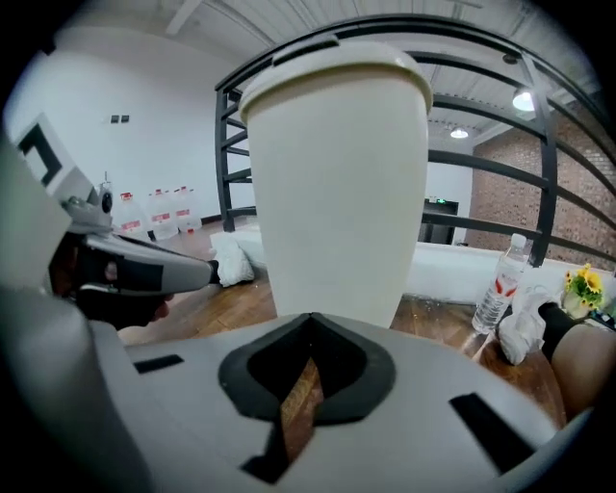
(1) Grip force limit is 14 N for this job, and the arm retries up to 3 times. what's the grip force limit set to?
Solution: The grip force limit is 14 N.
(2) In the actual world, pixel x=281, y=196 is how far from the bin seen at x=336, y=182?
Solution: around 2.2 in
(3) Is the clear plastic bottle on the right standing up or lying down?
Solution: It's standing upright, with a slight lean in this view.
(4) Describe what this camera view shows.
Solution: A wide-angle gripper view of a large cream-coloured container on a wooden surface, with plastic bottles, crumpled white material, yellow flowers and a dark metal railing around it.
